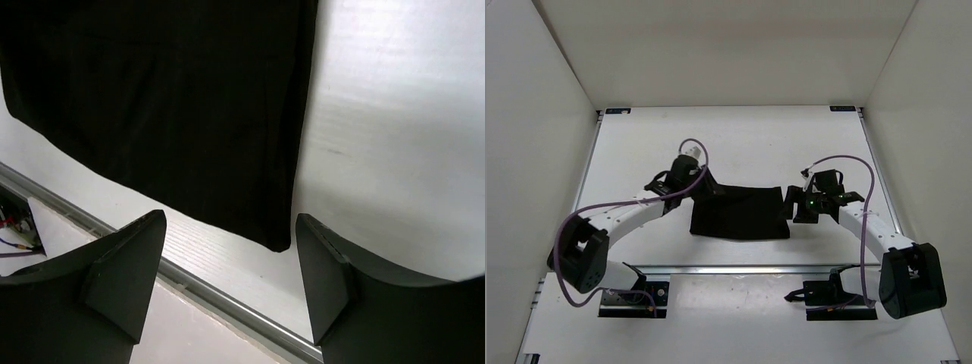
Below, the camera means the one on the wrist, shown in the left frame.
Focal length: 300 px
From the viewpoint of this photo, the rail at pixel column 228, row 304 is twenty-seven centimetres away.
